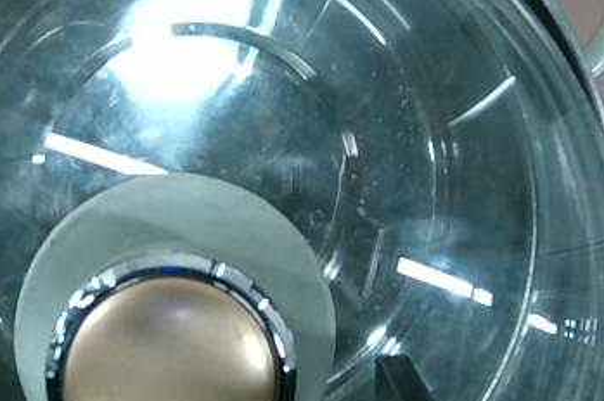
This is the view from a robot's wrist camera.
Looking at this photo directly, which side of the picture is the lid located at x=184, y=38 on, left or right? Left.
Trimming the image from the top edge downward, which of the lid located at x=184, y=38 or the tan knob located at x=167, y=379 stays visible longer? The tan knob.
For the slowest grab of the tan knob located at x=167, y=379, should the gripper parked at the right or left edge of the picture be used? Right.
